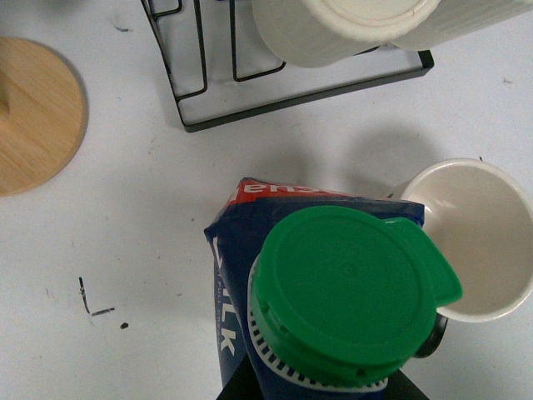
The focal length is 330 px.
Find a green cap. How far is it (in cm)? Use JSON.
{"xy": [351, 285], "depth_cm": 5.6}
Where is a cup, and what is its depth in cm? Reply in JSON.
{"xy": [478, 224], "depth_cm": 23.4}
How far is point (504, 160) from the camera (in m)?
0.29
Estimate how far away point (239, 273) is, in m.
0.08
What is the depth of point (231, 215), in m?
0.09
